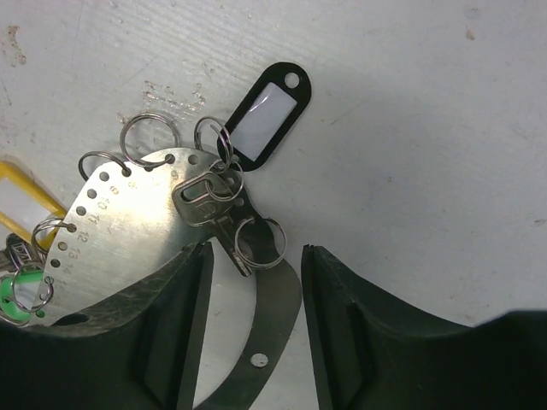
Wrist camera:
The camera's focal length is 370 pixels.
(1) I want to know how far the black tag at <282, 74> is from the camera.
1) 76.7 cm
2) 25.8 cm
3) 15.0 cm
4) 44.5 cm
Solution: 3
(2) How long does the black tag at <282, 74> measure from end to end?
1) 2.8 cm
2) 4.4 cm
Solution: 2
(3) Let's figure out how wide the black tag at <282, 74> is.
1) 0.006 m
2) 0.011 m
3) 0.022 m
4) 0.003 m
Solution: 3
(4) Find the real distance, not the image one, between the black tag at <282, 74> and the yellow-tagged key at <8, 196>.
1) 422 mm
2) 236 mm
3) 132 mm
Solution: 3
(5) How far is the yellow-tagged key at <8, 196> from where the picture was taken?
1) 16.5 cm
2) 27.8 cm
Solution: 1
